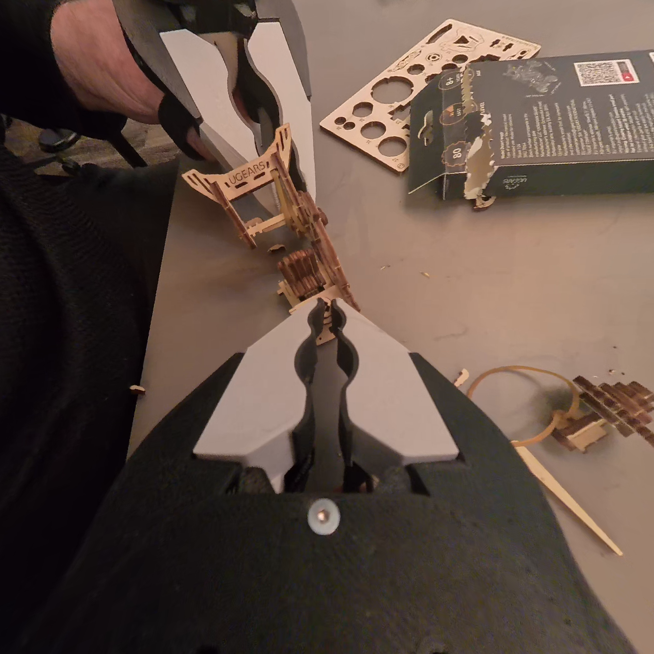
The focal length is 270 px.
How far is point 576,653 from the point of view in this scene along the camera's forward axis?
36mm

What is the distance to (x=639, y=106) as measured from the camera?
0.159m

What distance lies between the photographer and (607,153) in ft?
0.499

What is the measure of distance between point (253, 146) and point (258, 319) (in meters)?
0.099

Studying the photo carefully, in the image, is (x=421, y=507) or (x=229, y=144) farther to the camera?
(x=229, y=144)

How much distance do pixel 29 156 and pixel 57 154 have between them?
16.1 cm

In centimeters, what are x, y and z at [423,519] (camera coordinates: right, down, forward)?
(1.7, 3.4, 4.9)

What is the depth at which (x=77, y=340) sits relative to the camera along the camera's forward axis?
0.144m

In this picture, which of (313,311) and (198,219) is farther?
(198,219)

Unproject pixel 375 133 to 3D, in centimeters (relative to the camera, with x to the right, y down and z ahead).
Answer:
(3.9, -15.6, 22.1)

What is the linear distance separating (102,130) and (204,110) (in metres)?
0.172

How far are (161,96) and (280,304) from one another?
0.456 ft

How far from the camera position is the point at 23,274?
0.417 ft

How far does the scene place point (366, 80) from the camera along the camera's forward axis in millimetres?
244

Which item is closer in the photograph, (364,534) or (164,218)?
(364,534)

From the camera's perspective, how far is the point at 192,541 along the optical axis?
46 mm

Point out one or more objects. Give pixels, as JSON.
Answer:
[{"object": "model", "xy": [279, 212]}]

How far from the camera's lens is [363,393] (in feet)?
0.261
